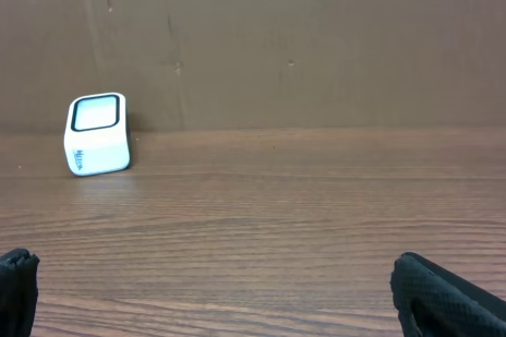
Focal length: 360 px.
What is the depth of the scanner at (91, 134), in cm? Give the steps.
True span ≈ 9.2 cm
Opposite edges: (64, 138), (127, 130)
Span in the image = √((127 − 64)² + (138 − 130)²) = 64 px
Distance from the camera = focal length × true span ÷ span in the image = 360 × 9.2 ÷ 64 = 51.7 cm
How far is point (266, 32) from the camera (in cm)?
56.6
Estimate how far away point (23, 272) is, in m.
0.089
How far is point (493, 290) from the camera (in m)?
0.295
